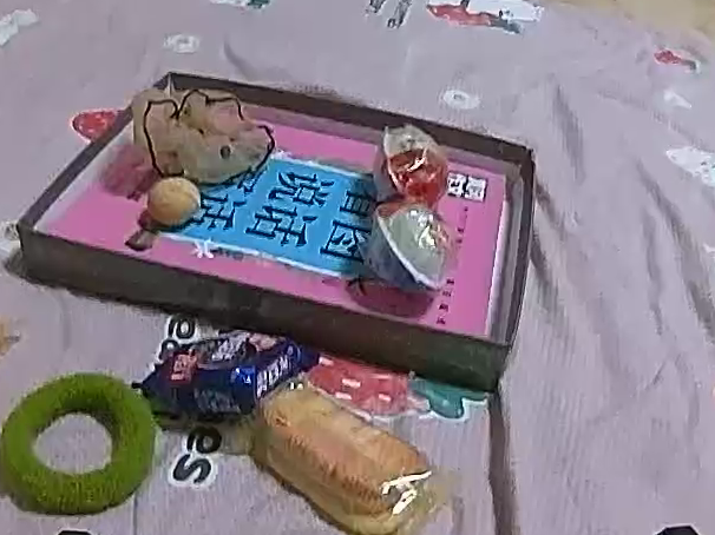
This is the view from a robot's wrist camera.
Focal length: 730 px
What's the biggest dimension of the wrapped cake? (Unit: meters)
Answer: 0.092 meters.
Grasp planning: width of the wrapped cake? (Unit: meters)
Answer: 0.045 meters.
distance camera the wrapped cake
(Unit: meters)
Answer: 0.306 meters.
